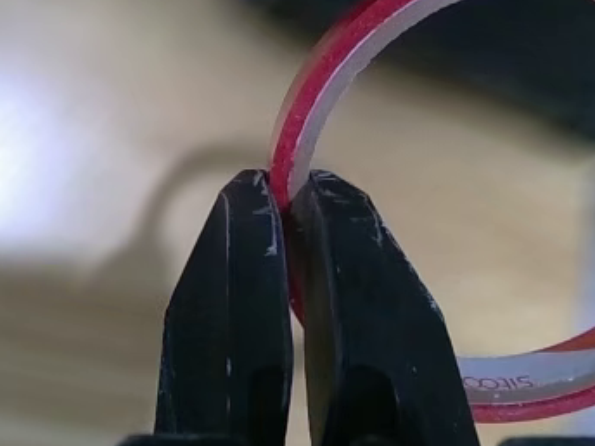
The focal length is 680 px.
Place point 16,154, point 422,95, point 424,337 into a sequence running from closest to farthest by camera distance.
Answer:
point 424,337 → point 16,154 → point 422,95

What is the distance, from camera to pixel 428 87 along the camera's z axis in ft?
0.938

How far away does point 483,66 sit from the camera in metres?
0.278

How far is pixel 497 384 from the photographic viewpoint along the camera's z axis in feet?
0.494

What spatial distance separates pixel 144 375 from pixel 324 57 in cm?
14.6

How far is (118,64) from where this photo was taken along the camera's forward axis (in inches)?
8.97

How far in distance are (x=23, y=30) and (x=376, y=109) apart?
13.7 centimetres

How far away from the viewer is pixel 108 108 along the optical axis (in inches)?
8.88

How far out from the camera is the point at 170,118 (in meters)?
0.235

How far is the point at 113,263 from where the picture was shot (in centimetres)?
22.4

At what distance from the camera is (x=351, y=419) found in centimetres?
8.6

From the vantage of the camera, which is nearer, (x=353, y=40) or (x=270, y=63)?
(x=353, y=40)

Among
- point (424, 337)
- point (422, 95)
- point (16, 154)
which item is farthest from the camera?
point (422, 95)

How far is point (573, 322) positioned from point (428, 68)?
0.421ft

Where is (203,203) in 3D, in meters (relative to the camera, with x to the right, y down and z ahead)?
(-0.034, -0.007, 0.240)

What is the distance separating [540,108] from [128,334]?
0.191 metres

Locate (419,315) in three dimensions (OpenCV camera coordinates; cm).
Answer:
(1.6, 1.2, 9.3)

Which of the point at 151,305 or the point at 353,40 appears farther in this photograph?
the point at 151,305

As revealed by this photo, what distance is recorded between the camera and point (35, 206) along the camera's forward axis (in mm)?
214

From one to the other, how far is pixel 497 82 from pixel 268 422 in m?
0.234

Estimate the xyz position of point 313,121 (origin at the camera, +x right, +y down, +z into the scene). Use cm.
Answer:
(0.3, -1.8, 12.1)

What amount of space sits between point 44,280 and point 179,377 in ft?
0.485
